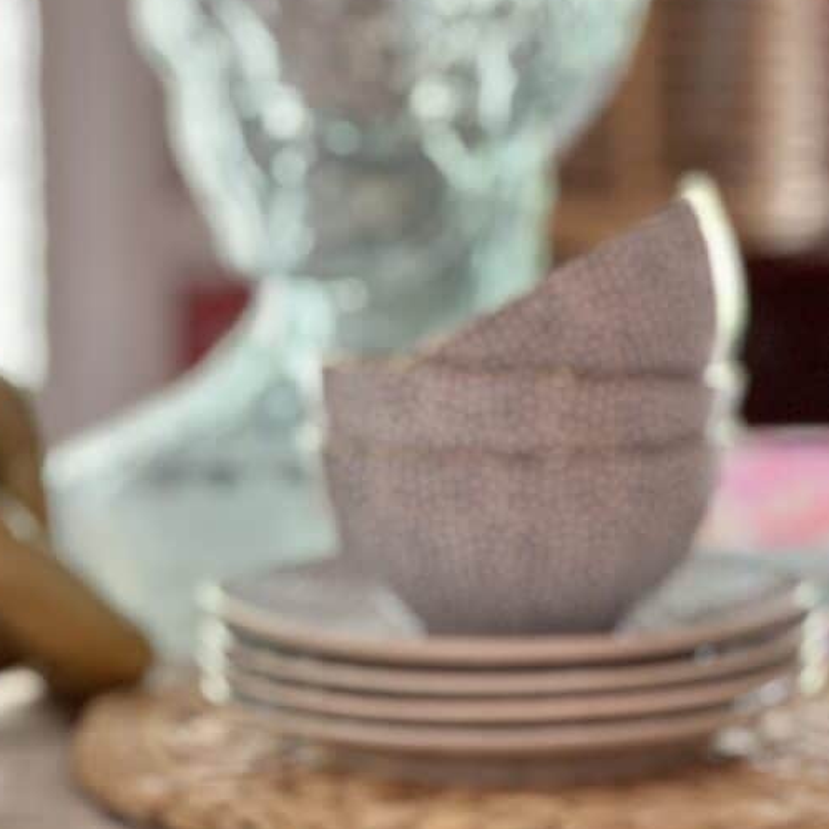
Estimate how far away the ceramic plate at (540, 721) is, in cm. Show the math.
Endpoints: (231, 706), (768, 699)
True size ≈ 17.4 cm
Size in the image = √((768 - 231)² + (706 - 699)²) = 537 px
Focal length ≈ 4050 px
Depth = focal length · true size / size in the image = 4050 · 17.4 / 537 = 131.2 cm
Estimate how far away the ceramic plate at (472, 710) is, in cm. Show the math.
Endpoints: (230, 695), (748, 699)
True size ≈ 16.8 cm
Size in the image = √((748 - 230)² + (699 - 695)²) = 518 px
Depth = focal length · true size / size in the image = 4050 · 16.8 / 518 = 131.4 cm
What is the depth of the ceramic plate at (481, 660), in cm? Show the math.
Endpoints: (221, 652), (799, 656)
True size ≈ 18.9 cm
Size in the image = √((799 - 221)² + (656 - 652)²) = 578 px
Depth = focal length · true size / size in the image = 4050 · 18.9 / 578 = 132.4 cm
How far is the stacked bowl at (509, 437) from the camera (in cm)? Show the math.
Endpoints: (602, 242), (602, 631)
True size ≈ 12.7 cm
Size in the image = 631 - 242 = 389 px
Depth = focal length · true size / size in the image = 4050 · 12.7 / 389 = 132.2 cm
